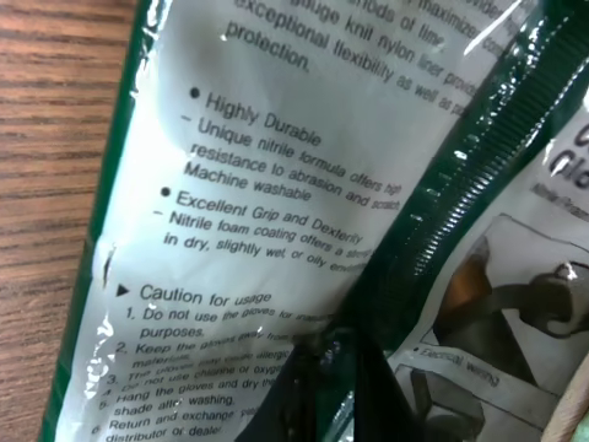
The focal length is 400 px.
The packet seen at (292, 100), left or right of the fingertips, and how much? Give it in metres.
0.007 to the left
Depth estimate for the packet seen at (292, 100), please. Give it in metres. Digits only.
0.072
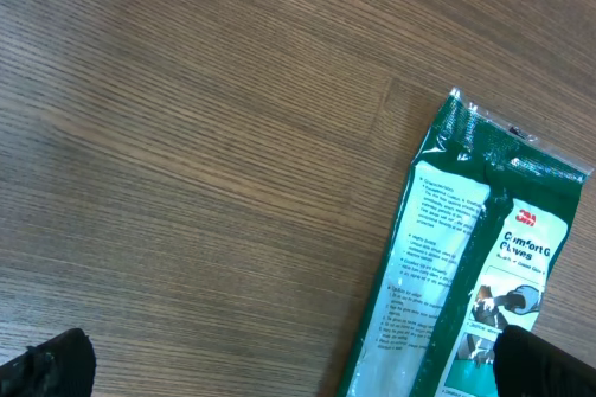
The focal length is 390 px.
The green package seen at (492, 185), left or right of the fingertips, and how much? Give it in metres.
0.127 to the right
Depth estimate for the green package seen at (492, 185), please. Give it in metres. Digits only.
0.243
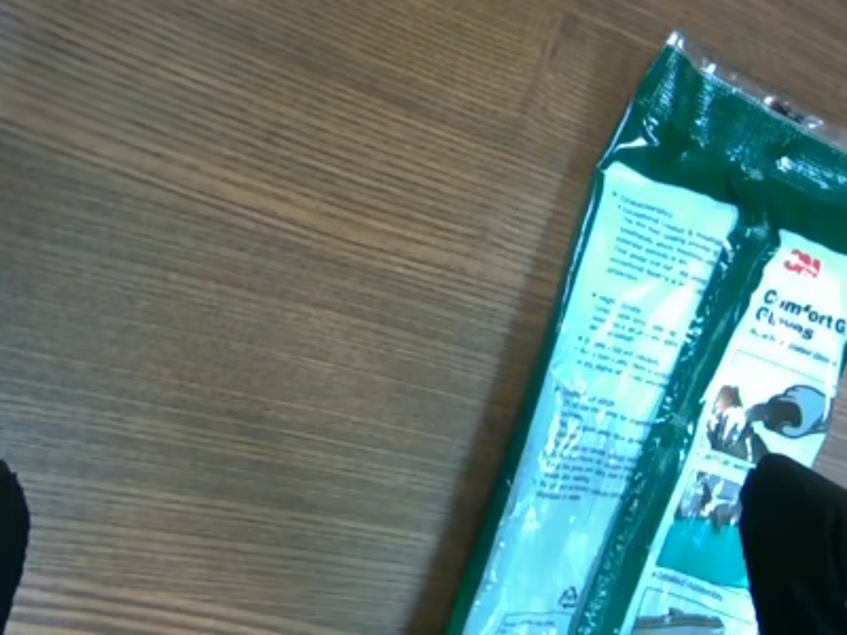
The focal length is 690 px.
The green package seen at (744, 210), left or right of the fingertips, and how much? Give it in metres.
0.129 to the right
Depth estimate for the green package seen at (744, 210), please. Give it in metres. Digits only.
0.242
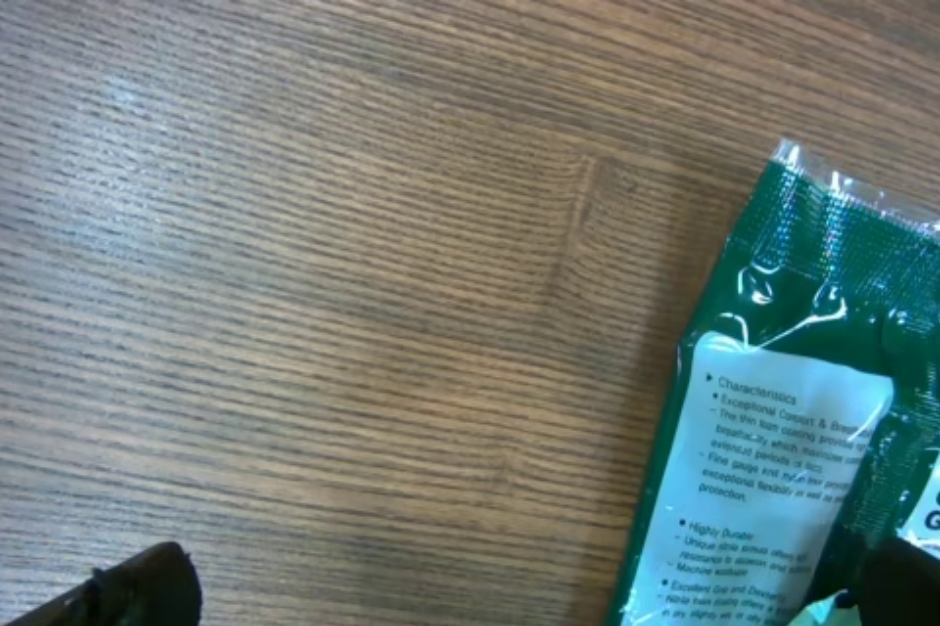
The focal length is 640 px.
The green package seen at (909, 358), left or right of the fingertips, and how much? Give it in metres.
0.095 to the right
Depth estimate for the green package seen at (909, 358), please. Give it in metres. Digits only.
0.157
